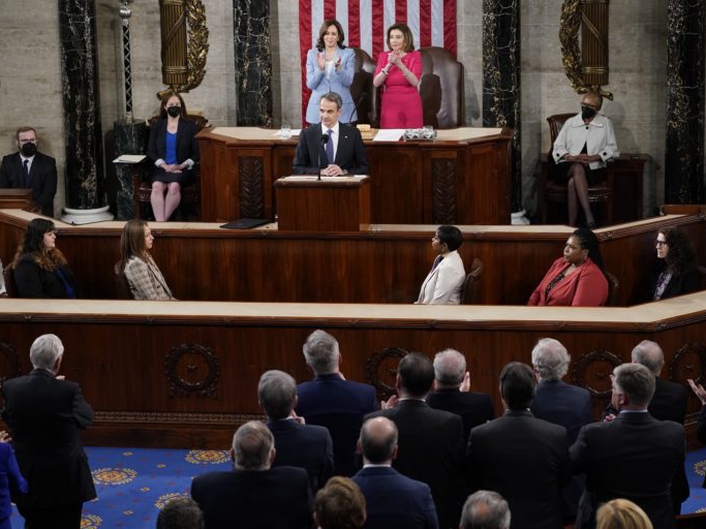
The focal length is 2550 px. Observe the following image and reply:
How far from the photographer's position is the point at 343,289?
1980 cm

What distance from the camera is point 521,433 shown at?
11.2 metres

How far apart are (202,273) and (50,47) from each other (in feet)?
28.7

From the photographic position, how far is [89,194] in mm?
27896

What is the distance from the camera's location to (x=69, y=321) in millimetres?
16816

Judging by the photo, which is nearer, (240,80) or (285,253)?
(285,253)

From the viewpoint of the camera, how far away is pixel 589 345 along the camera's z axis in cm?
1601

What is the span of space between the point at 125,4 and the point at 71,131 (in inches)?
59.8

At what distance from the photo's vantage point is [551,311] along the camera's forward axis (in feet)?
54.1

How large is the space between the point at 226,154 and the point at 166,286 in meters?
4.20

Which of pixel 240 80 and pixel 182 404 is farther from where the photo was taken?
pixel 240 80

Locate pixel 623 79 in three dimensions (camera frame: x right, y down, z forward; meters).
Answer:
(3.00, -2.05, 28.18)

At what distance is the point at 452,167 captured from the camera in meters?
22.6

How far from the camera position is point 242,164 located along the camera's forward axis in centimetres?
2302

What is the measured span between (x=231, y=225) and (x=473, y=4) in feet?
27.7

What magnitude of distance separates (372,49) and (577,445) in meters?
17.1

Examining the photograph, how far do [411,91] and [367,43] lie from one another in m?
2.92

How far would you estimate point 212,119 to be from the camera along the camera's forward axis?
1140 inches

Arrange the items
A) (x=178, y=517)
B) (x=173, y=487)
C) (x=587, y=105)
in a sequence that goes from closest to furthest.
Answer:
(x=178, y=517)
(x=173, y=487)
(x=587, y=105)

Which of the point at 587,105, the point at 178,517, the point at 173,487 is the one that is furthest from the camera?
the point at 587,105

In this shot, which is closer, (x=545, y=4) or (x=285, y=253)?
(x=285, y=253)

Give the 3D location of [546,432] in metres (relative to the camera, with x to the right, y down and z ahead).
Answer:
(0.85, 0.74, 11.23)

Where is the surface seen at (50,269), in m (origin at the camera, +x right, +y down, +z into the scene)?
(-2.25, 0.03, 18.97)
